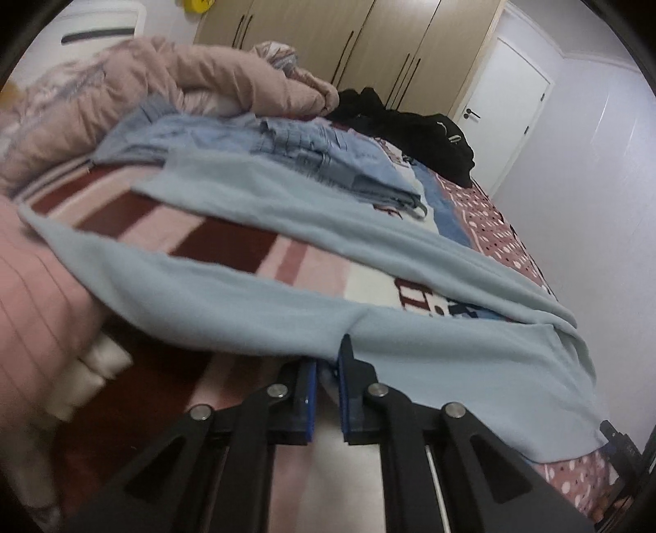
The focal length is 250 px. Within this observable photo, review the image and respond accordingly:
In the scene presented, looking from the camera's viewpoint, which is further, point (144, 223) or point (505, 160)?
point (505, 160)

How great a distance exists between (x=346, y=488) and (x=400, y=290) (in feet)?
0.619

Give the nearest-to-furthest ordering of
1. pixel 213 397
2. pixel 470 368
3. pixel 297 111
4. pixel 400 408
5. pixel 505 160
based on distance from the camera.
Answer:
pixel 400 408 < pixel 213 397 < pixel 470 368 < pixel 297 111 < pixel 505 160

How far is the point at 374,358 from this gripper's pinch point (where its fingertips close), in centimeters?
4.4

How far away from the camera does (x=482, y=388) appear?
17.0cm

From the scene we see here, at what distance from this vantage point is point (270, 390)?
3.12 inches

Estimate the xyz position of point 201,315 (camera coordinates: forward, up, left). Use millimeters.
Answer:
(110, -19, 61)

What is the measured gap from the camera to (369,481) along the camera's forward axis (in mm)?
110

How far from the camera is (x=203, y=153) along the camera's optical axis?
28.4 cm

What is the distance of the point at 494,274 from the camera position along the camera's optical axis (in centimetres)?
30.0

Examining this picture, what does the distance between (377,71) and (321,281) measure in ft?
6.184

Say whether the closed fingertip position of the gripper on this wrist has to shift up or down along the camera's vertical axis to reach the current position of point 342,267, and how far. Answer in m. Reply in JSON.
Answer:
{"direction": "up", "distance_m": 0.043}

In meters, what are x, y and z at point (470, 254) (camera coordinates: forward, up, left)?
(0.334, 0.033, -0.217)

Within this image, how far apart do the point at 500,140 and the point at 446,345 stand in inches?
113.89

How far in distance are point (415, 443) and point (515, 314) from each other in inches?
12.57

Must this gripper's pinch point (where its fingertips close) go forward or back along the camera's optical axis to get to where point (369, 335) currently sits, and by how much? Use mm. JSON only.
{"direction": "forward", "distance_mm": 21}

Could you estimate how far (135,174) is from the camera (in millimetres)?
254

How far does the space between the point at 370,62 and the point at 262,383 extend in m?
1.994

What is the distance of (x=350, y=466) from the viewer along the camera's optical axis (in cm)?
11.6

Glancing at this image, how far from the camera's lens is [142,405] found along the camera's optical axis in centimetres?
9.9

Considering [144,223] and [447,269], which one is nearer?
[144,223]

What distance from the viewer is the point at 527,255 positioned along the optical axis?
0.541 metres

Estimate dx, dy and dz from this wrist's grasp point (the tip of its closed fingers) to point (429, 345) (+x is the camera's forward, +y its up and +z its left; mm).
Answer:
(38, -16, -75)

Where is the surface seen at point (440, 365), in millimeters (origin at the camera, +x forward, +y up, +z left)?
(175, -70, -90)

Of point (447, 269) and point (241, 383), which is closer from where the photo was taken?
point (241, 383)

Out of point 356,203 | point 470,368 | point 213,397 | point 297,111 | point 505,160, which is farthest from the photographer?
point 505,160

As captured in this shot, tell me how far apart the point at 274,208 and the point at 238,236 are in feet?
0.163
